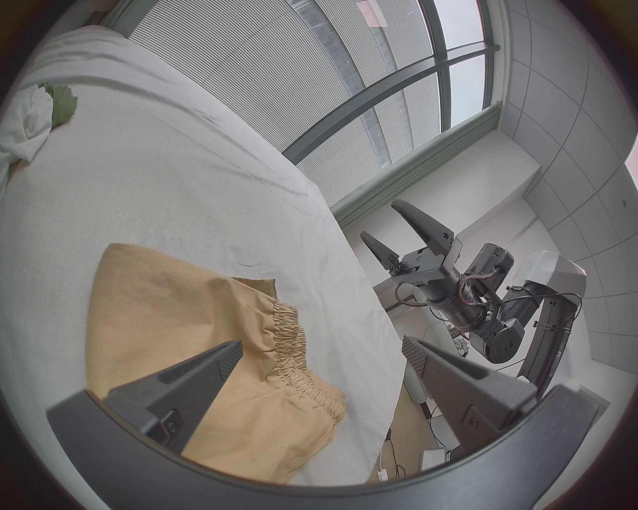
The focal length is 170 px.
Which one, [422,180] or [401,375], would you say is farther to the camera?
[422,180]

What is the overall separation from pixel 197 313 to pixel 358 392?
35.8 centimetres

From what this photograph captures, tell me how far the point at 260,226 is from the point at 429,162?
6.580ft

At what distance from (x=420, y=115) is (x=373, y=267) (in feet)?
5.221

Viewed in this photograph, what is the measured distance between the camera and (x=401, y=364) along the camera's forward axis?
0.652 meters

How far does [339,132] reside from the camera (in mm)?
1111

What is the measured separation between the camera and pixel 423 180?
5.567 feet

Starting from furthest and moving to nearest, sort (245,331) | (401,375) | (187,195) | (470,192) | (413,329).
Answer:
(413,329)
(470,192)
(401,375)
(187,195)
(245,331)

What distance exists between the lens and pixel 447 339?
1597 millimetres

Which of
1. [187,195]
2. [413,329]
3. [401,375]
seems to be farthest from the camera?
[413,329]

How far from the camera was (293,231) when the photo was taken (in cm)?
49.6

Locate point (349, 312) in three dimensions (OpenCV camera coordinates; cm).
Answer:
(9.4, 17.3, 49.5)

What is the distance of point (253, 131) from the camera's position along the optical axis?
77.3 centimetres

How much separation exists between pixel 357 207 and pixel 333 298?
1.500 m

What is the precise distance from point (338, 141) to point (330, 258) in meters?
1.053

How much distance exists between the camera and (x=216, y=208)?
0.271 meters

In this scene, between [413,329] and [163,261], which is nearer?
[163,261]

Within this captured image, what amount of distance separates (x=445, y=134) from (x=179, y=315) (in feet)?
7.413

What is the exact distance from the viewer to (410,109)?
3.484ft

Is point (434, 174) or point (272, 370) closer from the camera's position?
point (272, 370)

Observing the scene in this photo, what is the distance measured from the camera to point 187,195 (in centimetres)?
22.6

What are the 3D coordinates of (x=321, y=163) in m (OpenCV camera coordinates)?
(0.025, -0.748, 1.301)

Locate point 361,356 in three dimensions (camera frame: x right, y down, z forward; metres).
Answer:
(0.112, 0.263, 0.401)
